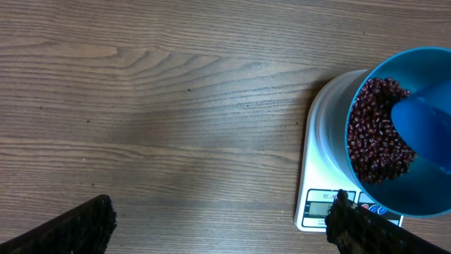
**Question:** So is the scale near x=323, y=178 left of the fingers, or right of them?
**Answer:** Right

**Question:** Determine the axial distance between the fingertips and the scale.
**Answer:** 17.2 centimeters

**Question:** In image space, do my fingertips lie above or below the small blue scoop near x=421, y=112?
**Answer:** Below

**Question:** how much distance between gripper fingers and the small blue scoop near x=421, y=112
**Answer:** 22.5 centimeters

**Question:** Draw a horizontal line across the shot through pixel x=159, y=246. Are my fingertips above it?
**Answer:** Yes

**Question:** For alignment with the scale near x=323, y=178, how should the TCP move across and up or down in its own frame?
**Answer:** 12.9 centimeters to the right, then 12.2 centimeters down

